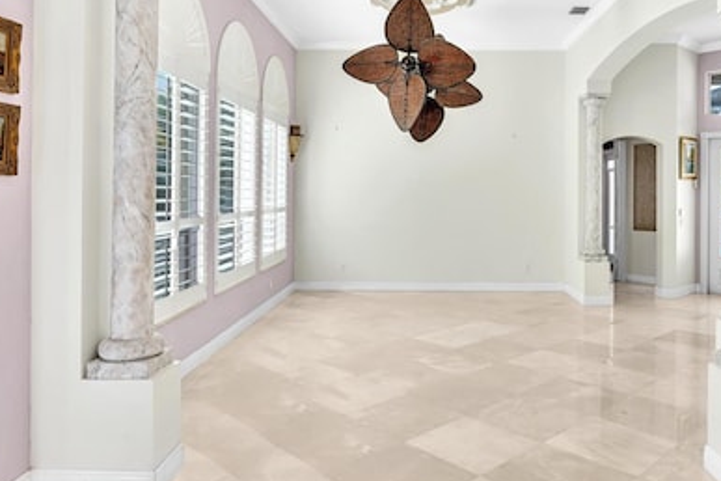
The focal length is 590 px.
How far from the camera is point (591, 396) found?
4187 millimetres

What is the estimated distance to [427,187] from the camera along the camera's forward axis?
8.72 meters

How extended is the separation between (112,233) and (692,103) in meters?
8.33

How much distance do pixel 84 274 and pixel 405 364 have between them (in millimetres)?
2857

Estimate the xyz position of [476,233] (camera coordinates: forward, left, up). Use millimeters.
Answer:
(8652, -1742, 104)

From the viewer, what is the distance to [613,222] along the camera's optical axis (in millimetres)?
9665

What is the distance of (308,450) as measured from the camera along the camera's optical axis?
11.4 feet

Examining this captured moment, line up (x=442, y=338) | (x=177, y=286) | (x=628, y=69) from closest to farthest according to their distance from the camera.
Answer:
(x=177, y=286) → (x=442, y=338) → (x=628, y=69)

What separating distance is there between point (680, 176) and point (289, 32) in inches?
234

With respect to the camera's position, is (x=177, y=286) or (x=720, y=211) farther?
(x=720, y=211)

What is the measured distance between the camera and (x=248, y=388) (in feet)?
15.0

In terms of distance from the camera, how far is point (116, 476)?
9.96 feet

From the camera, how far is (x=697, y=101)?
833 cm

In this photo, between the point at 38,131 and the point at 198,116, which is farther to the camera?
the point at 198,116

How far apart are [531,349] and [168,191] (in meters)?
3.50

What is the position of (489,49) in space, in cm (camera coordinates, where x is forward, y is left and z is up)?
(837, -190, 280)

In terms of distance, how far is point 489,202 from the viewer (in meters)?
8.60

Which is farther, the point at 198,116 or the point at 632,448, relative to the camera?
the point at 198,116

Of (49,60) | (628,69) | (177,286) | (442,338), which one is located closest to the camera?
(49,60)

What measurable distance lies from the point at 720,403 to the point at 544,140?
608 cm

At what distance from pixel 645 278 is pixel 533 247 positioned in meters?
2.21

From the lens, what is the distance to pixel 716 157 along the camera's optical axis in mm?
8250

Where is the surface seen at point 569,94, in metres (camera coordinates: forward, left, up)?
(8.13, -3.01, 2.11)
